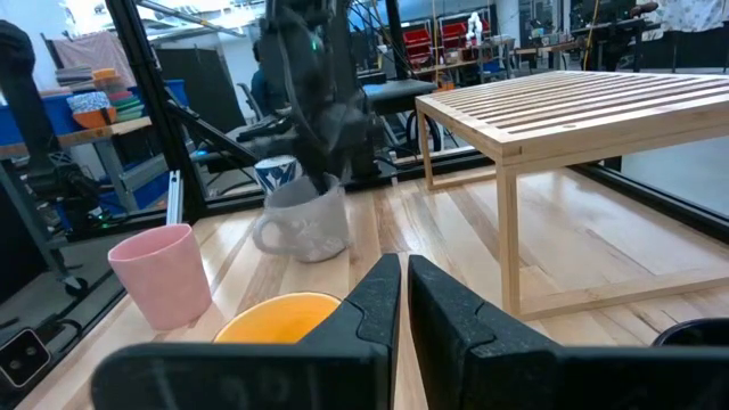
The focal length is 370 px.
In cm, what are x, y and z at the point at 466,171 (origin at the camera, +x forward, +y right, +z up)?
(76.3, 20.4, 7.3)

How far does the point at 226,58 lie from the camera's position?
4.156m

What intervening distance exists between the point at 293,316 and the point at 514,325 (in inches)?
8.36

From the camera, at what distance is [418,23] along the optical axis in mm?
4082

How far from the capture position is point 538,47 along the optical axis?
384.9 cm

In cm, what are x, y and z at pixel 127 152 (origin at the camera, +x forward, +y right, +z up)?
(261.4, -170.7, 39.1)

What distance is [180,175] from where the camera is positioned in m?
0.742

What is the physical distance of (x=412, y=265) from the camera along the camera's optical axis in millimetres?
97

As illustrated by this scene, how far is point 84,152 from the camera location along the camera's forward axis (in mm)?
2379

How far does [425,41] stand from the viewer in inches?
163.87

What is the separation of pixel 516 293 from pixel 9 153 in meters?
2.743

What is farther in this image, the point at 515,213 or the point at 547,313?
the point at 547,313

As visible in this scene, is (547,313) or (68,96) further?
(68,96)

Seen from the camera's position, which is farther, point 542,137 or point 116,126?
point 116,126

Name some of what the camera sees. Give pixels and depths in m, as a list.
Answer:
- grey mug (305, 222): 0.476 m

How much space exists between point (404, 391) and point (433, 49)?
4.329 m

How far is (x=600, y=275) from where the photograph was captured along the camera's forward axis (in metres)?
0.379

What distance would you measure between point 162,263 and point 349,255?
230 millimetres
